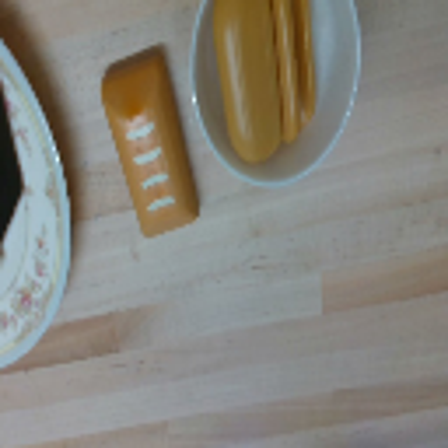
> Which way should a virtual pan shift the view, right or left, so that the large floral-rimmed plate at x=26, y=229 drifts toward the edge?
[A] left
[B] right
B
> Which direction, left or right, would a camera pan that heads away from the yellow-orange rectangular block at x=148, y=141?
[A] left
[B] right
B
